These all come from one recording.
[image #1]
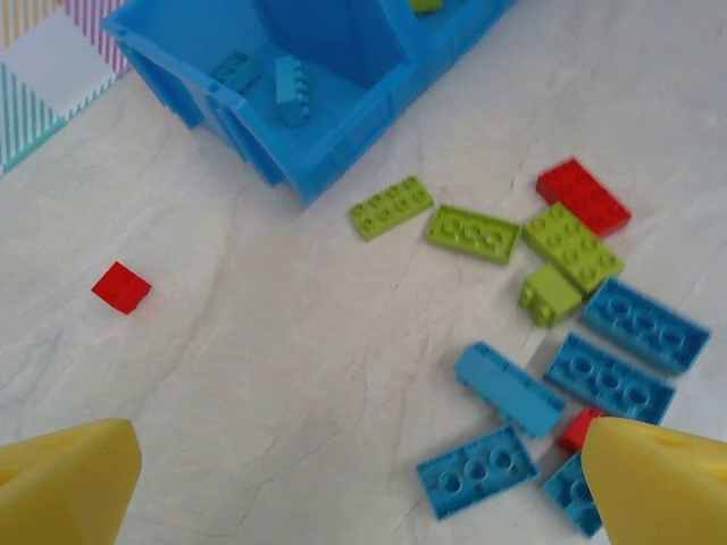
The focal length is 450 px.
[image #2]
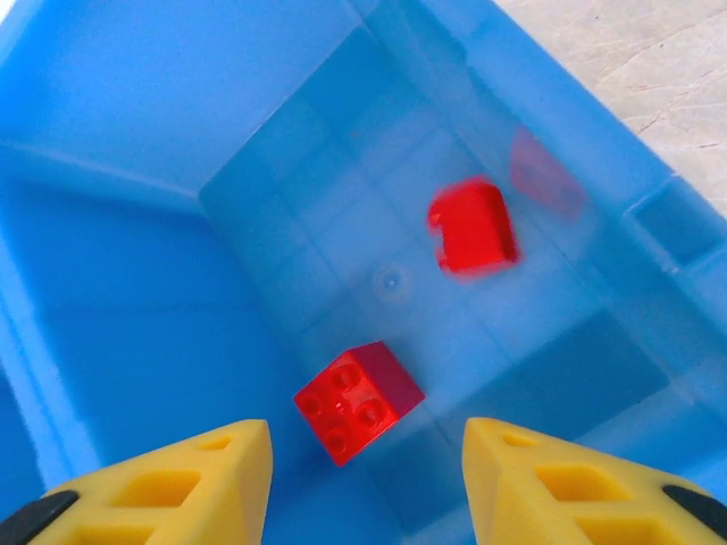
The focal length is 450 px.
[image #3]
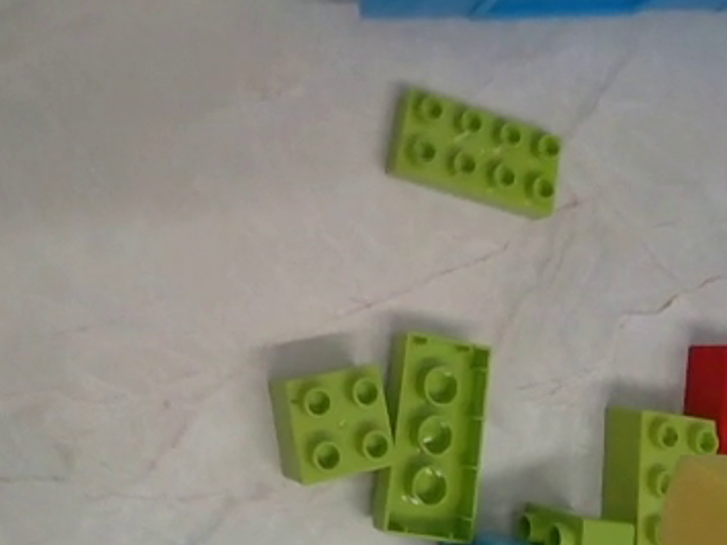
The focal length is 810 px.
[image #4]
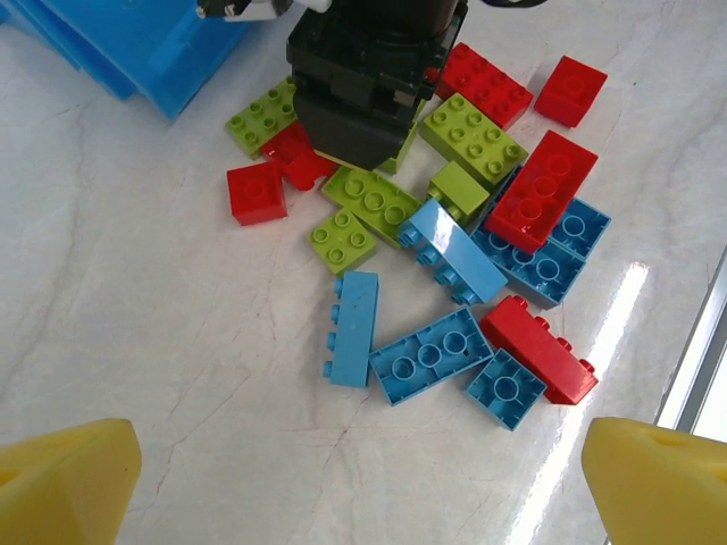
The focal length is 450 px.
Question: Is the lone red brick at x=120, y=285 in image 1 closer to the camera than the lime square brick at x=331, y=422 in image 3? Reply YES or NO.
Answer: NO.

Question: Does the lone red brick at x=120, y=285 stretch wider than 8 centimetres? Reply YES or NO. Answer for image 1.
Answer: NO.

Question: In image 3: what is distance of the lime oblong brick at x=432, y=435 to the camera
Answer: ~26.8 centimetres.

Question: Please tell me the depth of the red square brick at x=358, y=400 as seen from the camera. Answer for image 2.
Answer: ~16.3 centimetres.

